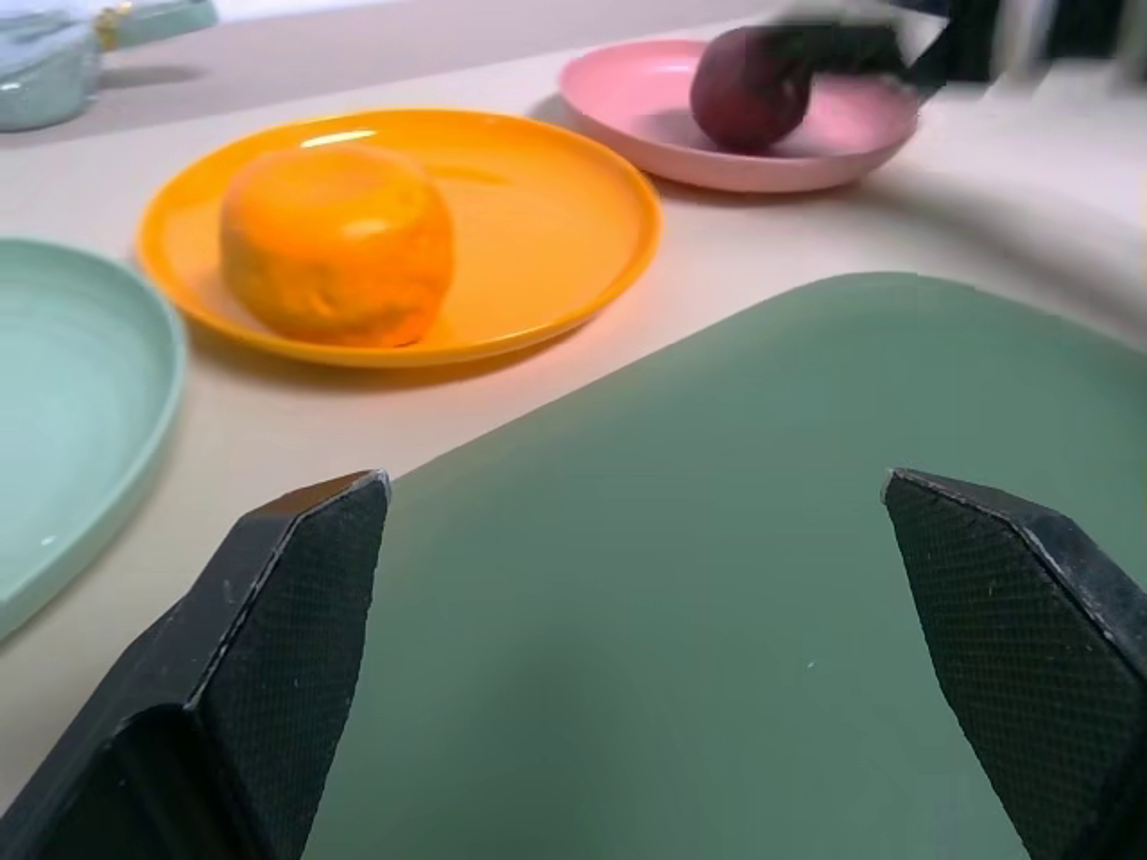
> Checking: how far is the orange fruit seen at (334,240) from my camera right now? Roughly is fine. Say it as you would aloud.
Twenty-one centimetres.
> I need the width of the orange fruit seen at (334,240). Roughly is fine. Say it as you would aloud.
Seven centimetres.
